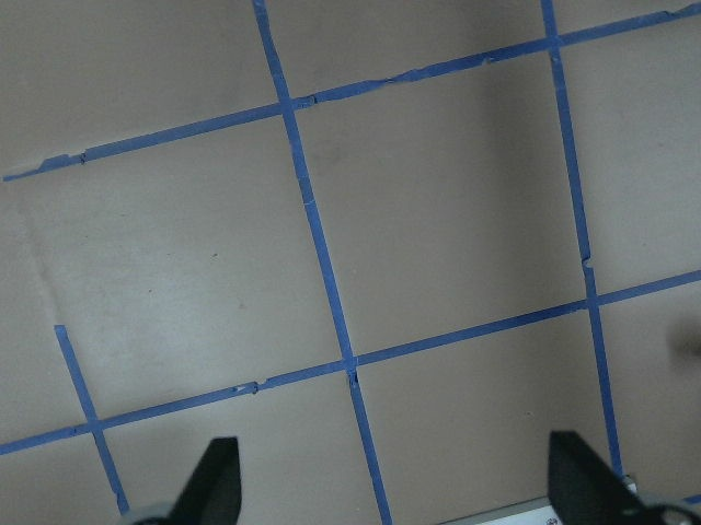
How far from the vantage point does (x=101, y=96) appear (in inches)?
16.94

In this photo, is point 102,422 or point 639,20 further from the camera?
point 102,422

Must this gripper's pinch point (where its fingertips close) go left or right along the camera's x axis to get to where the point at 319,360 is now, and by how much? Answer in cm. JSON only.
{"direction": "left", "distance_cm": 4.3}

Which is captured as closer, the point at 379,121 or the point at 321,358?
the point at 379,121

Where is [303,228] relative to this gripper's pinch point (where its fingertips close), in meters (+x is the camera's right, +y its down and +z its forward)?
(-0.056, -0.089, 0.299)

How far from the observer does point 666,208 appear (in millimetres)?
474

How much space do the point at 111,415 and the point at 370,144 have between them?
13.73 inches

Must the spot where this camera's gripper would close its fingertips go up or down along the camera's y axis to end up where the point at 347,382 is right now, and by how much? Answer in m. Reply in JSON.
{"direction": "down", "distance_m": 0.057}

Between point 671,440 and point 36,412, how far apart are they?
2.048 ft

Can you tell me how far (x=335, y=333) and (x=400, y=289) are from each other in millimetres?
73

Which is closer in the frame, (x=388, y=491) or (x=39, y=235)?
(x=39, y=235)

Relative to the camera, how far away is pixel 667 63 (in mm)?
451

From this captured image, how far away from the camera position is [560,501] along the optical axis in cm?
13.7

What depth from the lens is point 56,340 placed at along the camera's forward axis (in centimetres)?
46.4

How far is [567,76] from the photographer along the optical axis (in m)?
0.448

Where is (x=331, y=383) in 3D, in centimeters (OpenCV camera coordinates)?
(-2.0, 11.5, 48.6)

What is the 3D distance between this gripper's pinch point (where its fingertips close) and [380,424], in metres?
0.351

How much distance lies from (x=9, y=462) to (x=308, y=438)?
286 millimetres

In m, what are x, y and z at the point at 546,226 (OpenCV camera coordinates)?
(0.178, -0.033, 0.471)

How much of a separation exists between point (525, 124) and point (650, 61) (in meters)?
0.123

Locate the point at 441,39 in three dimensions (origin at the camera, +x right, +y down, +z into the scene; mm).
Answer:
(76, -191, 437)

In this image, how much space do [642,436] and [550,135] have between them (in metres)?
0.319

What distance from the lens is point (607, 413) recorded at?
508 millimetres

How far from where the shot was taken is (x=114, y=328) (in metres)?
0.465

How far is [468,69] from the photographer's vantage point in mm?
443
